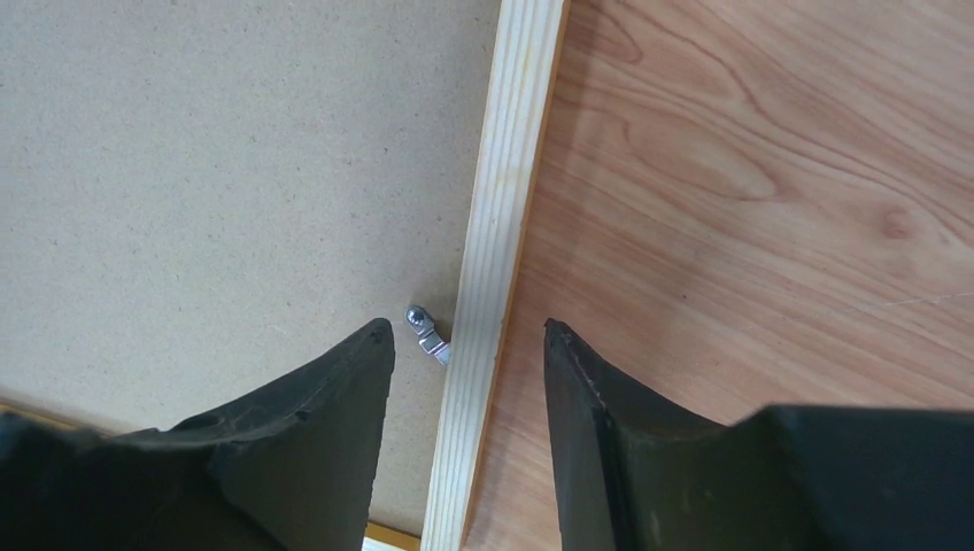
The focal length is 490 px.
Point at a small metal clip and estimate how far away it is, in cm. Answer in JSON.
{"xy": [420, 320], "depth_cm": 16.4}
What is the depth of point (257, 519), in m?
0.063
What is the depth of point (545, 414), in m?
0.174
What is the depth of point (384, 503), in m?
0.201
